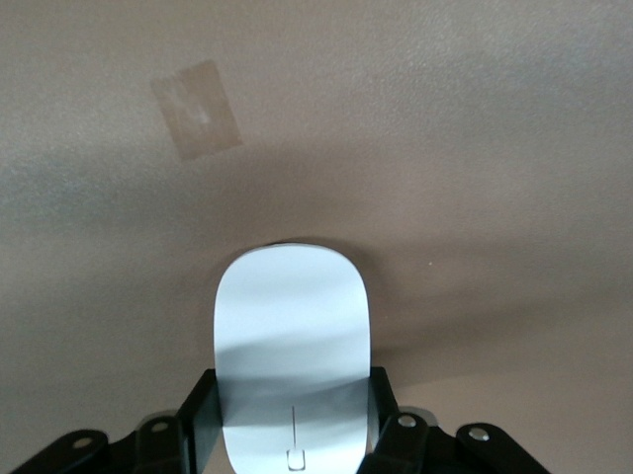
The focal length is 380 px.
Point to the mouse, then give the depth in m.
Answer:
[292,342], 0.143 m

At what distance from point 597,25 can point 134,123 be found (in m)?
0.164

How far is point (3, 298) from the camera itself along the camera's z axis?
0.152 metres

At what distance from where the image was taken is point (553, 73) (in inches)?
5.24

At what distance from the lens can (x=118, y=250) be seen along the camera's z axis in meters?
0.148

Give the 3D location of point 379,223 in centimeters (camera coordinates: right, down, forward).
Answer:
(2.3, -0.7, 14.6)

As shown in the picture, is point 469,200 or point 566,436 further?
point 566,436

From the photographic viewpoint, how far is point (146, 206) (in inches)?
5.64

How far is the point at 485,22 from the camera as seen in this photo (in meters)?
0.128

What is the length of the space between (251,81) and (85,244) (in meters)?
0.089

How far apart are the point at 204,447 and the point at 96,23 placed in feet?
0.486

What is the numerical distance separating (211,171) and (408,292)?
0.090m

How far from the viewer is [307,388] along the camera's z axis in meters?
0.146

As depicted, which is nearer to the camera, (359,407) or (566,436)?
(359,407)

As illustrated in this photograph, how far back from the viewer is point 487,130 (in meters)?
0.138

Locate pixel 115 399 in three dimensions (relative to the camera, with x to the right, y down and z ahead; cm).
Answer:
(-8.9, 6.9, 16.5)

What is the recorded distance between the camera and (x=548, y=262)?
152mm
